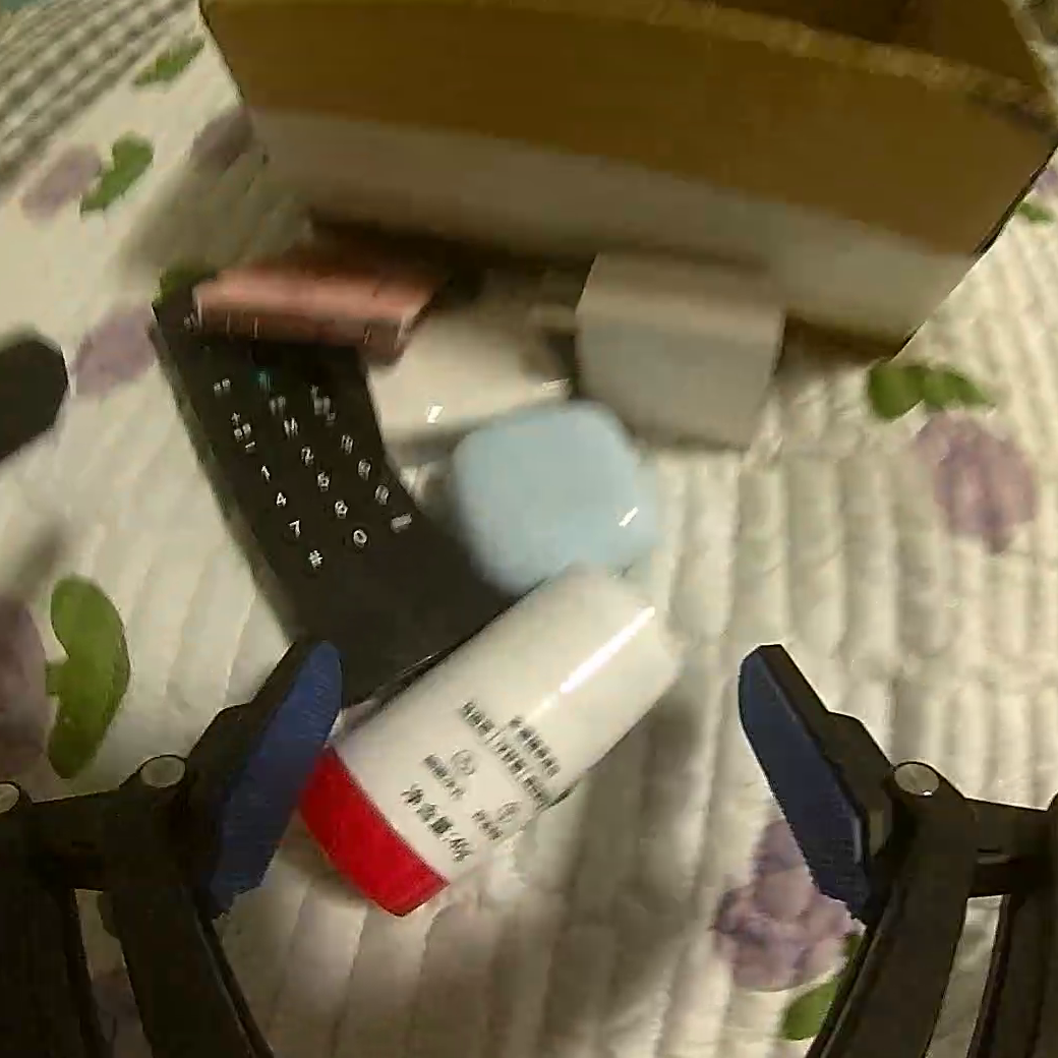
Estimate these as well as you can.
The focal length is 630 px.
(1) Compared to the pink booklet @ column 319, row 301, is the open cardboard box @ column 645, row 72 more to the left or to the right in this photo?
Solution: right
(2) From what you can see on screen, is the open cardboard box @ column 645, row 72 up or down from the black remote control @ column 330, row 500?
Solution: up
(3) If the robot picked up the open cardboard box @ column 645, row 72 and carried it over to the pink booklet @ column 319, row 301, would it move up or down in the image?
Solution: down
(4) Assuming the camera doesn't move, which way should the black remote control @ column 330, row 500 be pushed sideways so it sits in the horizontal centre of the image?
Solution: right
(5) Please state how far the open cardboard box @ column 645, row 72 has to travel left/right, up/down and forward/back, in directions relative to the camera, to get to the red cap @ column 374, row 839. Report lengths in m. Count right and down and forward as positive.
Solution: -0.051, 0.147, -0.017
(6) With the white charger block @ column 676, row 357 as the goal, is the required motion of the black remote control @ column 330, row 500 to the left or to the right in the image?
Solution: right
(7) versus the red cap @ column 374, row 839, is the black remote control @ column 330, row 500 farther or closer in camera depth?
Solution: farther
